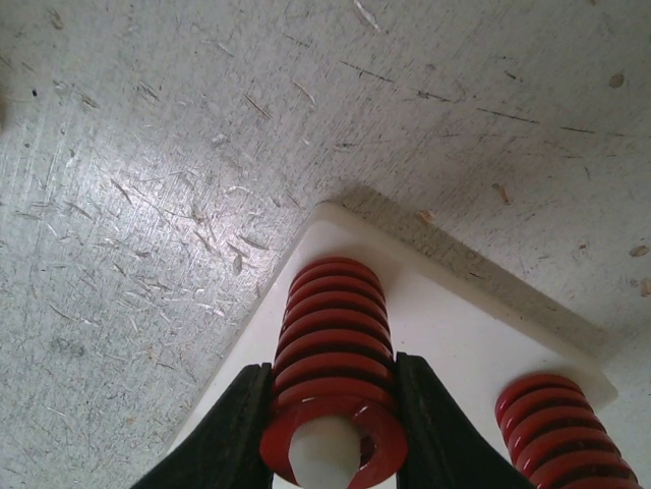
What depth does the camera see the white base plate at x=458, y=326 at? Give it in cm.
13.2
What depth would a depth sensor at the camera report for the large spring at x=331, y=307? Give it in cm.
10.1
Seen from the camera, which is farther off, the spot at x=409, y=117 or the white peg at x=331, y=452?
spot at x=409, y=117
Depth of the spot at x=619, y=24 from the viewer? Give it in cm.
9.8
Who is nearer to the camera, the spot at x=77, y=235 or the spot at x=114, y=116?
spot at x=114, y=116
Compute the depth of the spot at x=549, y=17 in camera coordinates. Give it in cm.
9.8
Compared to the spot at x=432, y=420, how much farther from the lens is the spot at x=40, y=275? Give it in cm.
9.0
